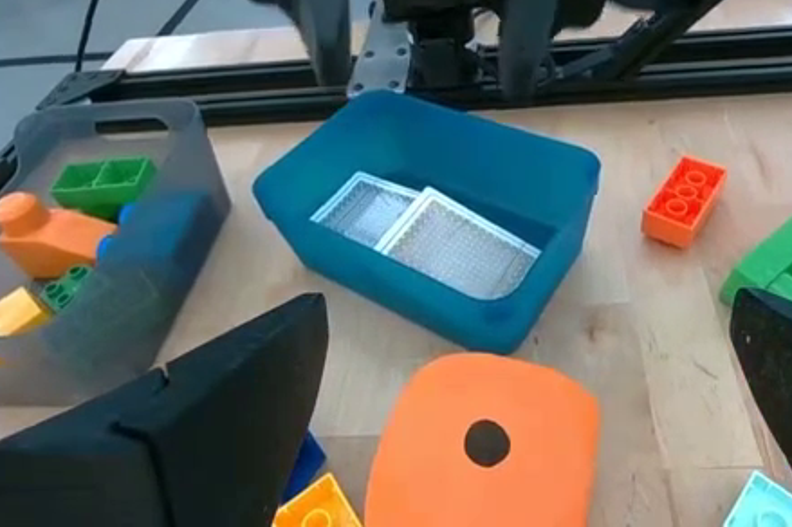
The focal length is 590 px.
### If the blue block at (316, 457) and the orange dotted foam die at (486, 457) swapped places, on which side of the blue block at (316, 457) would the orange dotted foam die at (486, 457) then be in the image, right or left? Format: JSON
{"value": "left"}

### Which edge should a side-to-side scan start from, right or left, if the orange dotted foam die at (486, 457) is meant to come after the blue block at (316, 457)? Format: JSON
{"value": "left"}

